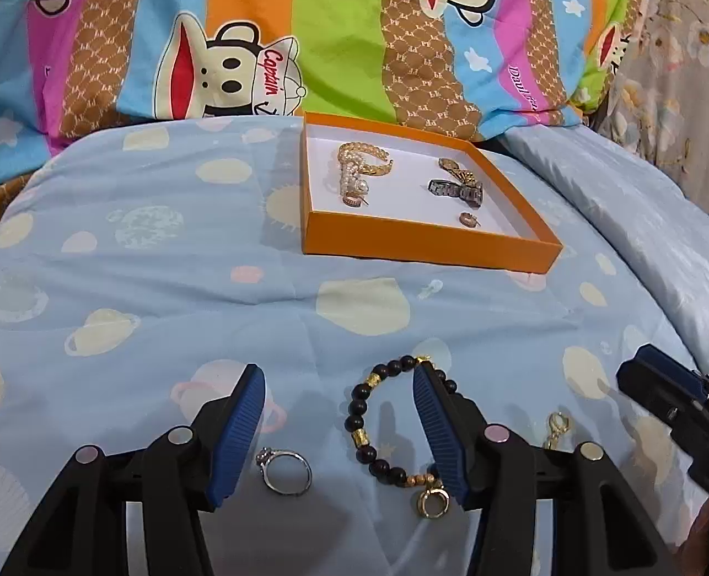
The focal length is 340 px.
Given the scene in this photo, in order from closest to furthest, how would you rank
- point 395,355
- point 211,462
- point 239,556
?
point 211,462 < point 239,556 < point 395,355

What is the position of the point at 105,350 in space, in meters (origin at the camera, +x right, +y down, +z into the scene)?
(-0.123, 0.032, 0.134)

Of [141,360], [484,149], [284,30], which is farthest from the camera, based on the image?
[484,149]

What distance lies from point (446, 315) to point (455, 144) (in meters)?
0.269

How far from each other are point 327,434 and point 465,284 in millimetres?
137

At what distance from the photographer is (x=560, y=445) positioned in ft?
0.489

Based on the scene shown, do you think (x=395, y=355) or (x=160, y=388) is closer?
(x=160, y=388)

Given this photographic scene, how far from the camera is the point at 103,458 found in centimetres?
5.9

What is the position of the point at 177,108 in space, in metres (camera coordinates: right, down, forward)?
(-0.234, -0.240, 0.361)

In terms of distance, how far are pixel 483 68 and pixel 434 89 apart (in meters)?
0.153

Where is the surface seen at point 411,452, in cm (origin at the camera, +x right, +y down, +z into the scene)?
(2.6, 7.4, 13.8)

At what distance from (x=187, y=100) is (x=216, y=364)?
0.391 metres

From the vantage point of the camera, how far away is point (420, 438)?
14.4 centimetres

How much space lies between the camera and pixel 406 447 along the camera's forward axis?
14.0 cm

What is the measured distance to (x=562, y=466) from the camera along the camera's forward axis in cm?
6.8

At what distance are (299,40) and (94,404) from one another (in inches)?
19.35

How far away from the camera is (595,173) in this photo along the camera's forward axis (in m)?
0.452

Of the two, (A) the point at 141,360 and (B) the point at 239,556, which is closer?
(B) the point at 239,556

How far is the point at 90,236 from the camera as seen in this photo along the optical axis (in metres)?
0.180

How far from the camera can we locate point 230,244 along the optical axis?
0.204 meters

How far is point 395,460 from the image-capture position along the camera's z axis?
5.29 inches

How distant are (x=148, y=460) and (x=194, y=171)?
10.06 inches

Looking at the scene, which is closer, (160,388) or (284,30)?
(160,388)
